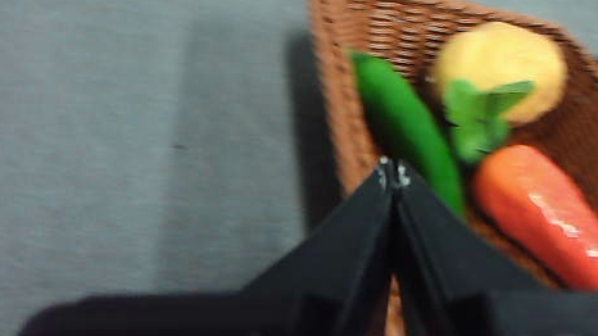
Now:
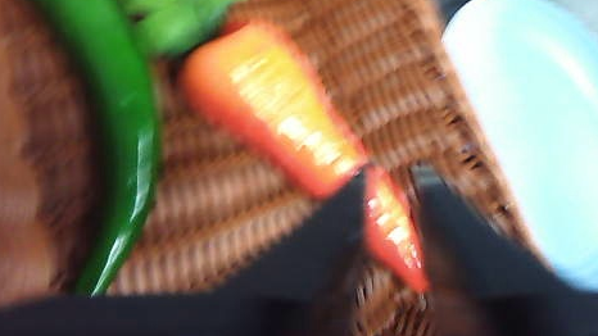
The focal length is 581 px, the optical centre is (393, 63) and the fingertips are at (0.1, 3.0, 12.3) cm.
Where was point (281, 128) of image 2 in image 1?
[555, 219]
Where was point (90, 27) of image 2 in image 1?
[418, 134]
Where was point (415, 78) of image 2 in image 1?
out of view
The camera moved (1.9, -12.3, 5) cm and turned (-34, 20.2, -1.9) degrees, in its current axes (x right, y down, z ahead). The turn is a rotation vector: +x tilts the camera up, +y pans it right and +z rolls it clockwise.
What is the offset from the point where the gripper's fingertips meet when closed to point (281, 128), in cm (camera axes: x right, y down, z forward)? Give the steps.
Same point in image 1: (555, 219)
Lens distortion: small
Corrected for the turn = (555, 219) rotated by (34, -20.2, 1.9) degrees = (342, -138)
Parallax in y = -138 - 128 = -266 px
Pixels from centre = -138 - 63 = -201 px
Depth = (focal length * move down - pixels from centre * move ahead) / parallax = (581 * (-12.3) - (-201) * 5) / (-266) = (-7146.3 - (-1005)) / (-266) = -6141.3 / (-266) = 23.1 cm
Right of the camera = (x - centre x) * depth / focal length = (281 - 393) * 23.1 / 581 = -4.5 cm
Down from the camera = (y - centre y) * depth / focal length = (128 - 63) * 23.1 / 581 = 2.6 cm
Offset = (right, down, depth) - fingertips = (-4.5, 2.6, 23.1) - (0.1, 3.0, 12.3) = (-4.6, -0.4, 10.8) cm
Between the fingers? no
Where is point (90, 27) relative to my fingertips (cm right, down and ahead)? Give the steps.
Same point in image 1: (418, 134)
Lens distortion: small
Corrected for the turn = (418, 134) rotated by (34, -20.2, 1.9) degrees = (194, -247)
Parallax in y = -247 - 27 = -274 px
Pixels from centre = -247 - 63 = -310 px
Depth = (focal length * move down - pixels from centre * move ahead) / parallax = (581 * (-12.3) - (-310) * 5) / (-274) = (-7146.3 - (-1550)) / (-274) = -5596.3 / (-274) = 20.4 cm
Right of the camera = (x - centre x) * depth / focal length = (90 - 393) * 20.4 / 581 = -10.6 cm
Down from the camera = (y - centre y) * depth / focal length = (27 - 63) * 20.4 / 581 = -1.3 cm
Offset = (right, down, depth) - fingertips = (-10.6, -1.3, 20.4) - (0.1, 3.0, 12.3) = (-10.7, -4.3, 8.1) cm
Between the fingers? no
